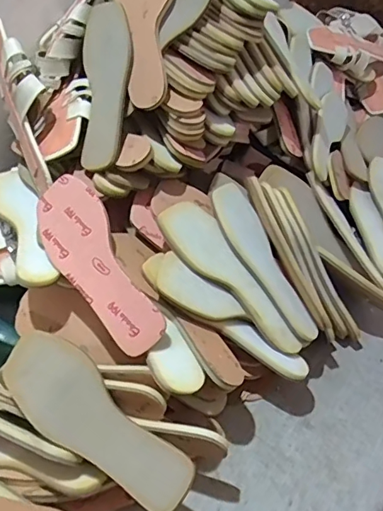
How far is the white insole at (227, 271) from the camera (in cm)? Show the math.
Endpoints: (181, 202), (284, 352)
True size ≈ 23.7 cm
Apparent size = √((284 − 181)² + (352 − 202)²) = 182 px
Focal length ≈ 480 px
Depth = focal length × true size ÷ apparent size = 480 × 23.7 ÷ 182 = 62.5 cm
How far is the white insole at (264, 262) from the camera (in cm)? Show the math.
Endpoints: (218, 178), (304, 341)
True size ≈ 25.0 cm
Apparent size = √((304 − 218)² + (341 − 178)²) = 184 px
Depth = focal length × true size ÷ apparent size = 480 × 25.0 ÷ 184 = 65.2 cm
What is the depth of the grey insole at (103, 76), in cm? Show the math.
Endpoints: (107, 2), (106, 168)
True size ≈ 22.2 cm
Apparent size = √((107 − 106)² + (168 − 2)²) = 166 px
Depth = focal length × true size ÷ apparent size = 480 × 22.2 ÷ 166 = 64.2 cm
